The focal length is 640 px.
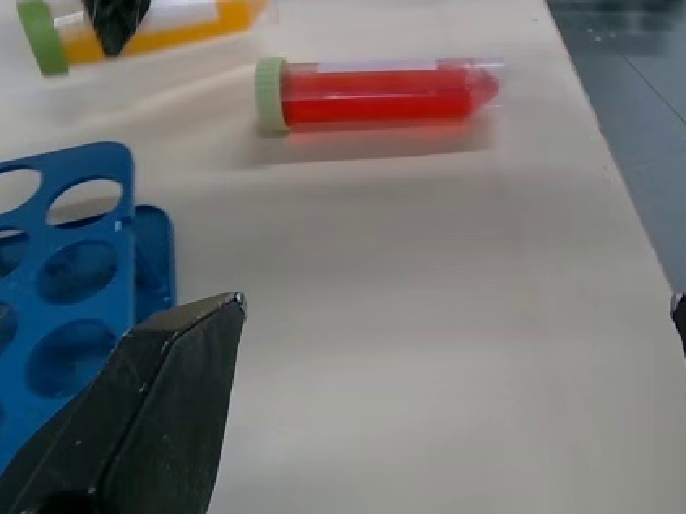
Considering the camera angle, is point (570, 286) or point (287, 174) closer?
point (570, 286)

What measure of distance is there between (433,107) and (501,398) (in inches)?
5.74

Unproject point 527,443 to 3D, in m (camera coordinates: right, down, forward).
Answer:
(0.059, 0.060, 0.198)

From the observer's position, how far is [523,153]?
28.7 cm

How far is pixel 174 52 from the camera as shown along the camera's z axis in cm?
37.3

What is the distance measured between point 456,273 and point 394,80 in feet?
0.331

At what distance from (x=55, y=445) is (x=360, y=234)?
210 mm

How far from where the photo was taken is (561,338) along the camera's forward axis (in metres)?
0.223

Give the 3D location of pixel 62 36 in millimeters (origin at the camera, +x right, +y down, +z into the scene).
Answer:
(-125, -99, 304)

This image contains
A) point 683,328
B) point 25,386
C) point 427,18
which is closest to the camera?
point 683,328

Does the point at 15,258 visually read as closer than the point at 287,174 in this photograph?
Yes

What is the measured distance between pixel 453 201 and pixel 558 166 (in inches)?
2.03

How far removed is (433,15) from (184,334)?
0.335 meters

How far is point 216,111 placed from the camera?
33.6cm

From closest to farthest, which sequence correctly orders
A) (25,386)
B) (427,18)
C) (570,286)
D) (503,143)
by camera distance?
(25,386) → (570,286) → (503,143) → (427,18)

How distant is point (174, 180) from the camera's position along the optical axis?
30.5 centimetres

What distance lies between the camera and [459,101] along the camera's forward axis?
0.294 metres

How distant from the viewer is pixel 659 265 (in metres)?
0.237

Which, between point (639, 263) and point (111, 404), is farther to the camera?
point (639, 263)

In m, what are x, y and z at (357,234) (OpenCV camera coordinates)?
(0.006, -0.009, 0.270)

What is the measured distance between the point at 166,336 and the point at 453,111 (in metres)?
0.244

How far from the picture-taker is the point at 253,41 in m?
0.372

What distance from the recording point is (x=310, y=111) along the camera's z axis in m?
0.302
